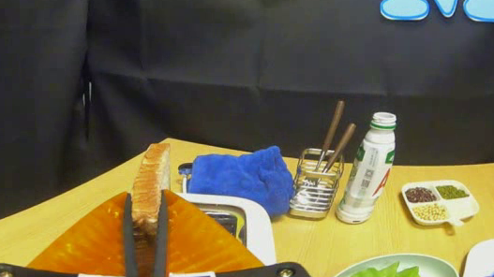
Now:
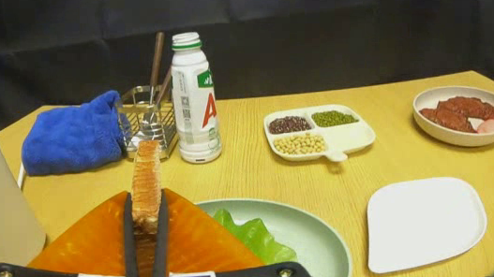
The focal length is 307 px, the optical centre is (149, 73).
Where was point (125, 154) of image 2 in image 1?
[288, 211]
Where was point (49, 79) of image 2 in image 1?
[181, 112]
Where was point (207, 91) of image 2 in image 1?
[388, 166]
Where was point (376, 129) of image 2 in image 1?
[479, 203]
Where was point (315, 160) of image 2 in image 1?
[439, 225]
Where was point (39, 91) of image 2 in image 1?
[165, 121]
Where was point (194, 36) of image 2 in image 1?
[392, 119]
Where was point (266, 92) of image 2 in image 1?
[401, 162]
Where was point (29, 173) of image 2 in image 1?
hidden
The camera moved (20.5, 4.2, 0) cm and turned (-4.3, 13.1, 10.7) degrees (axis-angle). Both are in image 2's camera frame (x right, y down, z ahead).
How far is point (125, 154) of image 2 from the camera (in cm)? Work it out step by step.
In image 1: (288, 211)
Lens distortion: too large to triangulate
Estimated depth ≈ 48.1 cm
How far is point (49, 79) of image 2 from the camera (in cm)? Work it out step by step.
In image 1: (181, 112)
Lens distortion: too large to triangulate
Estimated depth ≈ 86.8 cm
